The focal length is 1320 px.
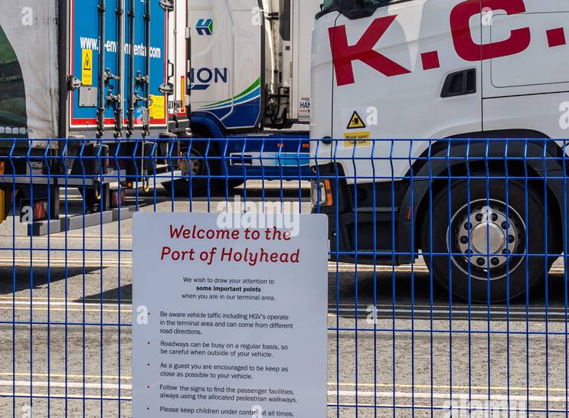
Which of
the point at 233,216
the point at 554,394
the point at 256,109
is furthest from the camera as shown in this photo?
the point at 256,109

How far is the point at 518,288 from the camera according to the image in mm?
9749

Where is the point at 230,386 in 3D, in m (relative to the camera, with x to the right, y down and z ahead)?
(-0.18, 0.57, 4.25)

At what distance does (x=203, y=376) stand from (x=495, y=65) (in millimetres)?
6494

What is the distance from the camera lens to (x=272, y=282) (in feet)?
14.0

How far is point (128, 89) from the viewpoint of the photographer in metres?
12.7

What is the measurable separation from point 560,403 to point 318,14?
4725 millimetres

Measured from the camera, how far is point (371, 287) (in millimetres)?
11947

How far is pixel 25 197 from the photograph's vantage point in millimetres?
9877

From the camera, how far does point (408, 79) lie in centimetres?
1049

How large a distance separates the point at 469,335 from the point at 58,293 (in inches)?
303

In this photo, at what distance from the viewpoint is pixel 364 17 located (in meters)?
10.6

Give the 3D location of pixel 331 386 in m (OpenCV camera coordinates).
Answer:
(0.28, 1.03, 7.63)

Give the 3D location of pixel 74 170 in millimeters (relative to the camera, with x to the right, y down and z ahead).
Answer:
(-1738, -320, 10929)

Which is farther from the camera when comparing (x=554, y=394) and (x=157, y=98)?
(x=157, y=98)

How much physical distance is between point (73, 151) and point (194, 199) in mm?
5811

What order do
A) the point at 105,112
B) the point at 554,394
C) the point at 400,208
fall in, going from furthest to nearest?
the point at 105,112 → the point at 400,208 → the point at 554,394

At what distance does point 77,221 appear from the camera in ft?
34.2

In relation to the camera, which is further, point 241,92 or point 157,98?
point 241,92

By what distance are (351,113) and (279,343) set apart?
21.5ft

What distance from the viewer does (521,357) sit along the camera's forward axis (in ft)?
28.7

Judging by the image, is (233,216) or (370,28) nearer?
(233,216)

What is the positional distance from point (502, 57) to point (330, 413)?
4.17m
